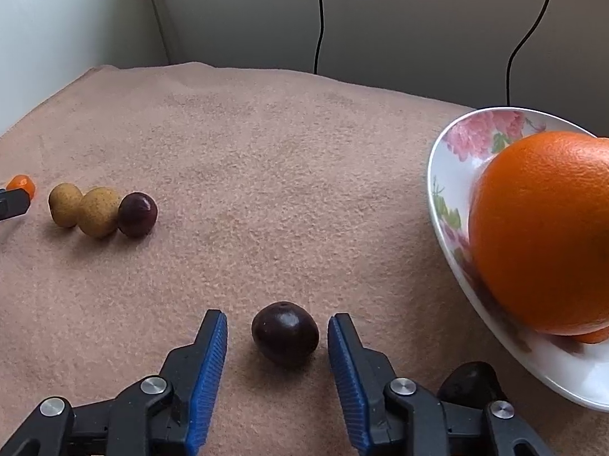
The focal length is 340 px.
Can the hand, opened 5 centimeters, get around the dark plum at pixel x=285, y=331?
yes
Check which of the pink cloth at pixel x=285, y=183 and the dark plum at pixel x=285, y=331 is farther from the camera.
the pink cloth
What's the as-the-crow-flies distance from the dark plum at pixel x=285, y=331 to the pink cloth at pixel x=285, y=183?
~3.7 inches
